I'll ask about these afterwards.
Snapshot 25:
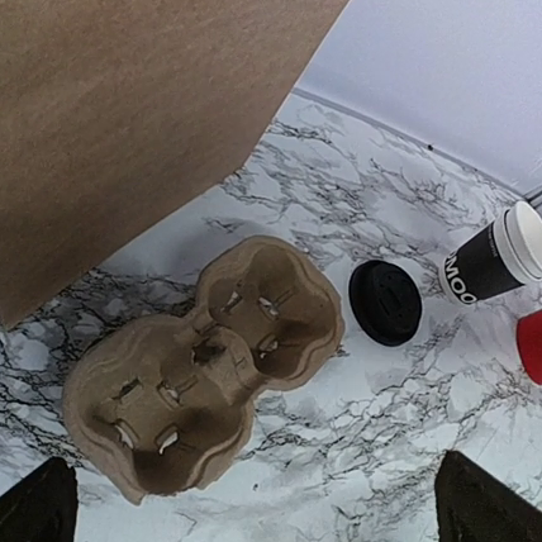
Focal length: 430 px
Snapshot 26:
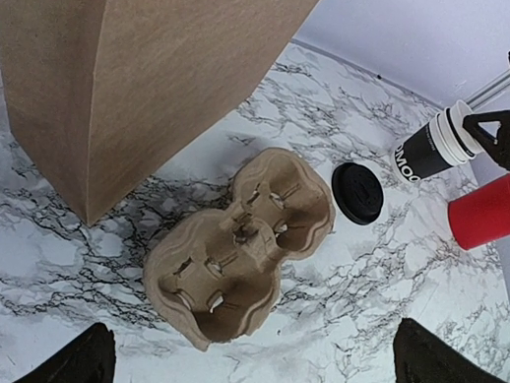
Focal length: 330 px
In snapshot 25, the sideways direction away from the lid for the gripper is left.
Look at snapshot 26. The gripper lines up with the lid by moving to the right.
